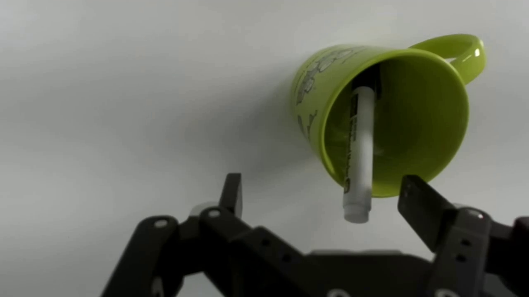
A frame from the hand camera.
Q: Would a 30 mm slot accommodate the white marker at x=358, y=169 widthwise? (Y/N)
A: Y
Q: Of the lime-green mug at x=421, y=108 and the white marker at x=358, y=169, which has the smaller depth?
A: The white marker is in front.
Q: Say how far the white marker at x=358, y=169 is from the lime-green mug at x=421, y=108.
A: I'd say 68 mm.
